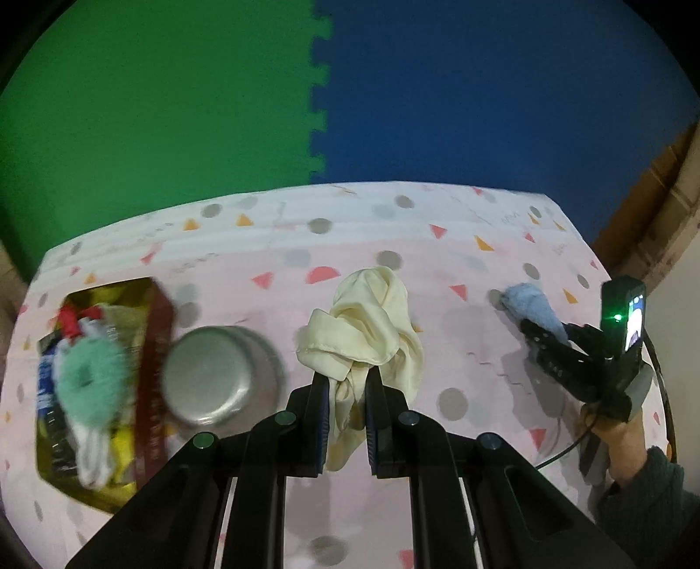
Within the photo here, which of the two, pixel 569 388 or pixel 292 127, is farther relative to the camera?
pixel 292 127

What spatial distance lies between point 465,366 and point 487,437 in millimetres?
207

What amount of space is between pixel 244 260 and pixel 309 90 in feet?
0.826

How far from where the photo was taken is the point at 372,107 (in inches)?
12.79

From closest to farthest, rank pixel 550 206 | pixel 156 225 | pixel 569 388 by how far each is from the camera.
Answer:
pixel 569 388
pixel 156 225
pixel 550 206

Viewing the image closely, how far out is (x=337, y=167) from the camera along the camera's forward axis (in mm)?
404

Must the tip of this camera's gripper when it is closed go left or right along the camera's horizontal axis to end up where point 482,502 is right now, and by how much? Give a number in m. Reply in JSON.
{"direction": "right", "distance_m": 0.034}

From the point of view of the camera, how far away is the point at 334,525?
0.160m

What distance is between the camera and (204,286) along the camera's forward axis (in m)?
0.284

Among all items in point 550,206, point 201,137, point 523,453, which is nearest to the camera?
point 523,453

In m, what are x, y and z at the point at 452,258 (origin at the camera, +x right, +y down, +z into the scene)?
(0.138, -0.051, 0.338)

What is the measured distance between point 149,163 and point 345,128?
12.36 inches

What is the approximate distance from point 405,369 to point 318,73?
372 mm

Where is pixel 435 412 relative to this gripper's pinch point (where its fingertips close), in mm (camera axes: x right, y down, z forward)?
(80, 71, 93)

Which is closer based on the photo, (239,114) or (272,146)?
(239,114)

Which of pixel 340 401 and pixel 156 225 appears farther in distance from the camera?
pixel 156 225

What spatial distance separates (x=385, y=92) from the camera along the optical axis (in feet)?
0.998

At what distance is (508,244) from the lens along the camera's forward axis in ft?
1.216

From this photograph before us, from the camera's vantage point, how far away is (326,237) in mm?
339

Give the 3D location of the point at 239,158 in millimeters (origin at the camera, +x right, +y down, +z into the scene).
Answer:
(-165, -209, 346)

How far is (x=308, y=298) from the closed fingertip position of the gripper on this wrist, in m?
0.164

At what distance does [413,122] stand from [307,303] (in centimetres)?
32.2

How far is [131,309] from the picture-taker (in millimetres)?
204

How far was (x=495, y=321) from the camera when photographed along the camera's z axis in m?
0.286

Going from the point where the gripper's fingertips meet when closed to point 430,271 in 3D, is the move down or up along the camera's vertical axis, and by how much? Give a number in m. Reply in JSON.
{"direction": "up", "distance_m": 0.066}

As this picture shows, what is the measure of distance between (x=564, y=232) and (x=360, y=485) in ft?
1.933

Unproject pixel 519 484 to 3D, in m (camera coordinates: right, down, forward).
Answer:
(0.044, 0.048, 0.046)
